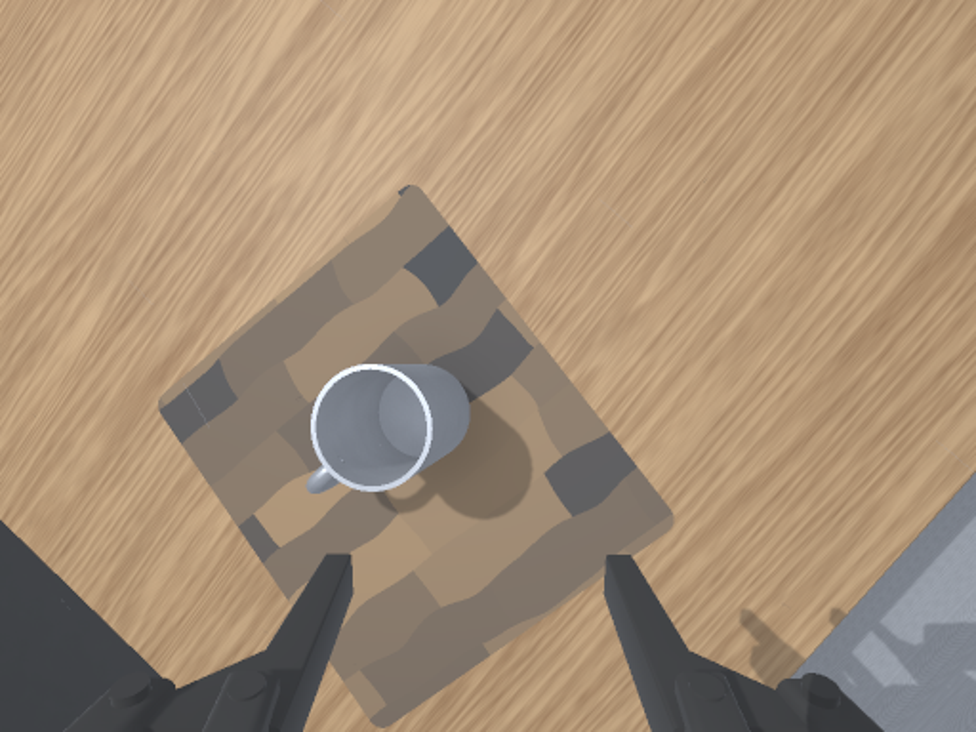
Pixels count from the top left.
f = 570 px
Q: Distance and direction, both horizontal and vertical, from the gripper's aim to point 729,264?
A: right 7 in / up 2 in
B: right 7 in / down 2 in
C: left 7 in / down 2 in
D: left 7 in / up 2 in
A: A
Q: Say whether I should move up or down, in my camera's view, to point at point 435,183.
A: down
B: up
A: B
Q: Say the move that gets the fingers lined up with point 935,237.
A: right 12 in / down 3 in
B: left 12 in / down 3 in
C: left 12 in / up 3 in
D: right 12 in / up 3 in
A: D
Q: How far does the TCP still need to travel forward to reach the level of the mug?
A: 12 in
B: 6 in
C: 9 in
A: A
